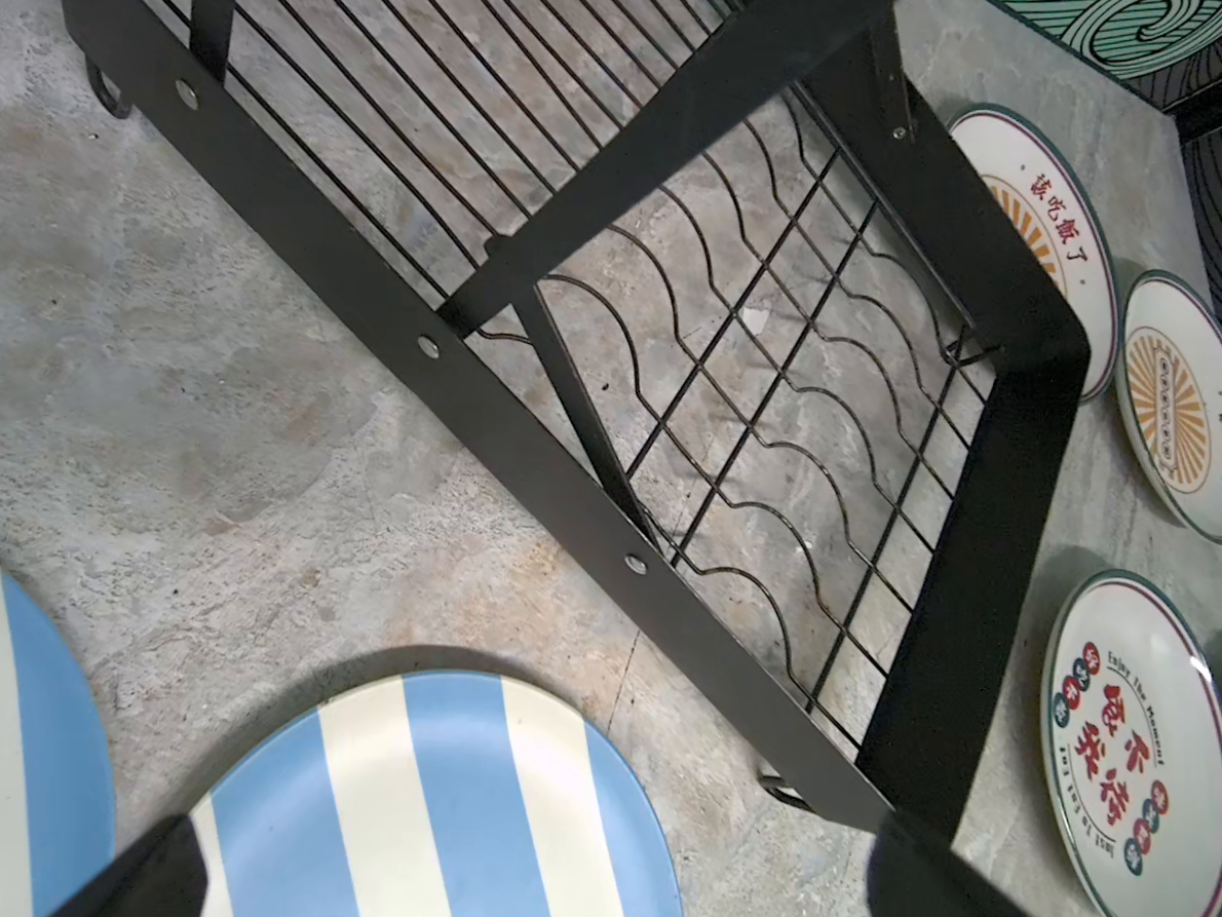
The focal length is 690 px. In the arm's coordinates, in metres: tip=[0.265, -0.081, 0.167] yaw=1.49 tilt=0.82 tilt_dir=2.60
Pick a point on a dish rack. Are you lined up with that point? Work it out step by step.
Dish rack: at (511, 54)
Going straight down, the gripper lands at: (329, 722)
Gap right in the picture ≈ 0.060 m
Gap up in the picture ≈ 0.261 m
Picture right, in the arm's axes = (cos(yaw), sin(yaw)) = (cos(1.49), sin(1.49)) = (0.081, 0.997)
Picture up, in the arm's axes = (-sin(yaw), cos(yaw)) = (-0.997, 0.081)
Move = gap right × picture right + gap up × picture up = 0.060 × (0.081, 0.997) + 0.261 × (-0.997, 0.081) = (-0.255, 0.081) m
New position = tip + move = (0.265, -0.081) + (-0.255, 0.081) = (0.010, 0.000) m
Length of the move = √((-0.255)² + 0.081²) = 0.268 m
Lined up (within 0.02 m)? 0.268 ≥ 0.02, so no
